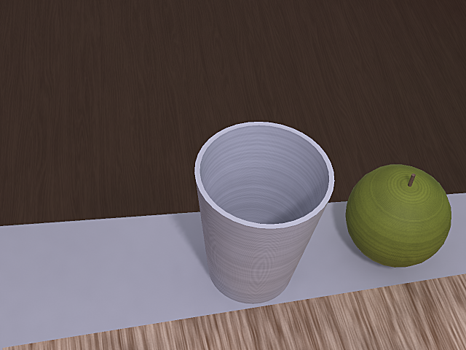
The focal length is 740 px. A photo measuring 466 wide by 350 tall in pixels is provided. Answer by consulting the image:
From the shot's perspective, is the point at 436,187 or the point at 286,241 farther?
the point at 436,187

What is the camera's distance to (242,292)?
475 mm

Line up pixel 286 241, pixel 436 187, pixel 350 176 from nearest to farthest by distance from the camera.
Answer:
pixel 286 241 → pixel 436 187 → pixel 350 176

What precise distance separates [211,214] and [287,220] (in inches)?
3.57

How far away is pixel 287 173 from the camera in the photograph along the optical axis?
474 millimetres

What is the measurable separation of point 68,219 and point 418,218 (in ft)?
3.861

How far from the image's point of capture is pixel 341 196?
5.382 ft

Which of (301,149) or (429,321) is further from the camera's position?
(429,321)

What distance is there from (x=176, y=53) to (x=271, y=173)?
1476 millimetres

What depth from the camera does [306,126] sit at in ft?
5.818

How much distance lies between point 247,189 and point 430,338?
0.153 meters

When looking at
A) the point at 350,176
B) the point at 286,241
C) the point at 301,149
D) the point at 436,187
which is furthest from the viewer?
the point at 350,176

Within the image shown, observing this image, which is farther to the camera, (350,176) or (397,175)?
(350,176)

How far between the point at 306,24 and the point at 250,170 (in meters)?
1.612

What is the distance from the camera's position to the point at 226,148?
45.7 centimetres

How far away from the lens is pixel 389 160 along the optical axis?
172.1 cm

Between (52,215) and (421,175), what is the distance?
1.180 meters

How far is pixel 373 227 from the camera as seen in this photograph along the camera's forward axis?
47.6 centimetres

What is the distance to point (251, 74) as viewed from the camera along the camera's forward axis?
6.171 ft

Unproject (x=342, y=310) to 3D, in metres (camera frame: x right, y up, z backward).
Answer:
(0.072, -0.089, -0.489)

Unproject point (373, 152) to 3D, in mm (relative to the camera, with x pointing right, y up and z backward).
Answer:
(327, 52, -1733)

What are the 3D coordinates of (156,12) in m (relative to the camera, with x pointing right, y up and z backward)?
(-0.207, 0.442, -2.017)

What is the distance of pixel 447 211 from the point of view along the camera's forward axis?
482 mm
